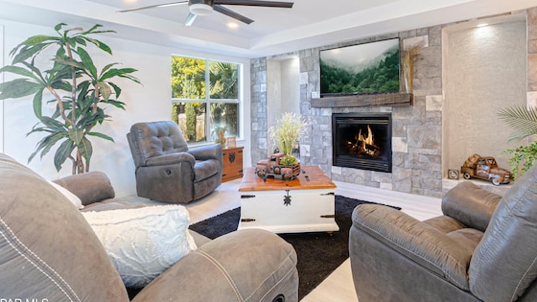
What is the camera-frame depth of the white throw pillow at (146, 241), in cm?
88.7
